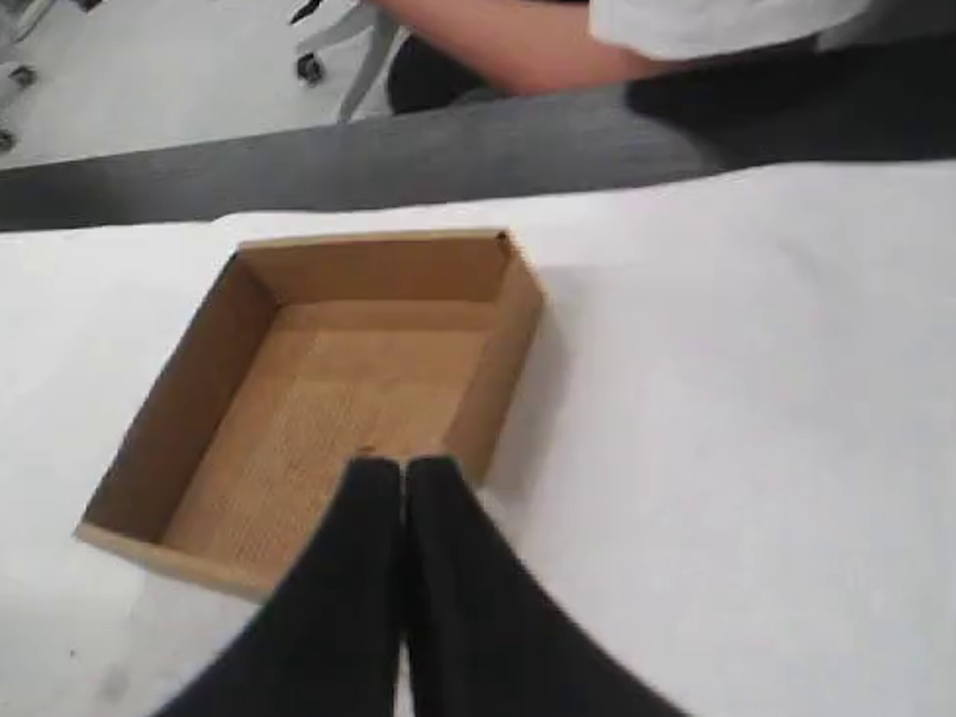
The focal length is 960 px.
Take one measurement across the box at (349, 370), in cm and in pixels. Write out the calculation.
Real size ≈ 15.4 cm
Endpoints: (232, 590), (423, 234)
Size in the image = √((423 - 232)² + (590 - 234)²) = 404 px
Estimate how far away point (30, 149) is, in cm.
272.5
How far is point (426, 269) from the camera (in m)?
0.405
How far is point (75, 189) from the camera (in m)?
0.688
